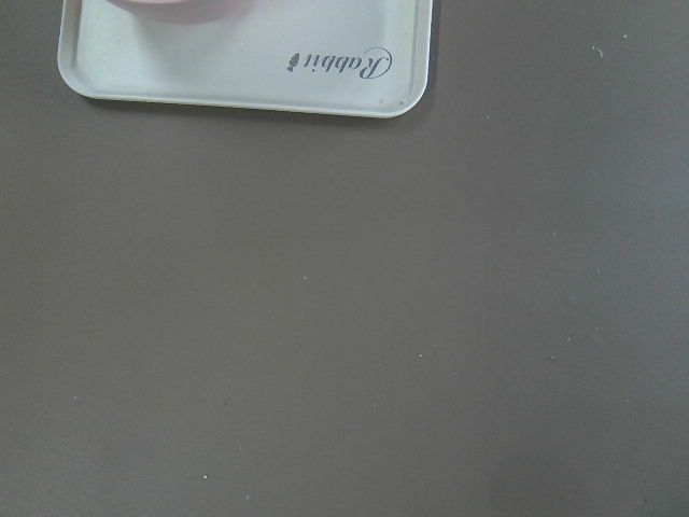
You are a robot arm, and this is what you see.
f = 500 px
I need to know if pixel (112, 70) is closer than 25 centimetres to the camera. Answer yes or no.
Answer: No.
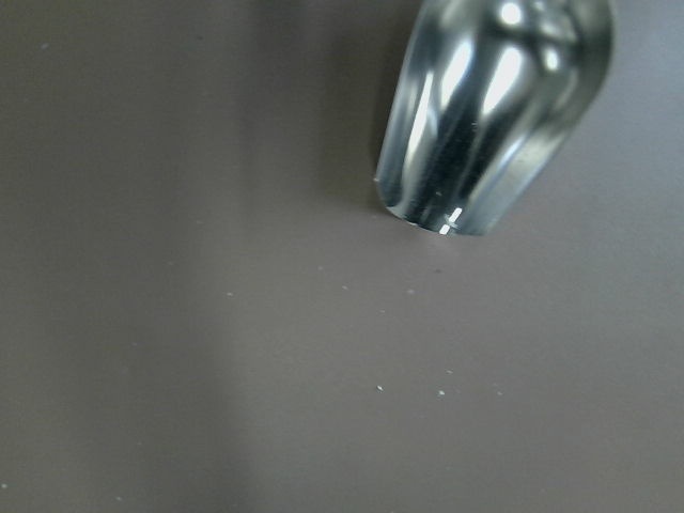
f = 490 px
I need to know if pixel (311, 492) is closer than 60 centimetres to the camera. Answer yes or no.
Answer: Yes.
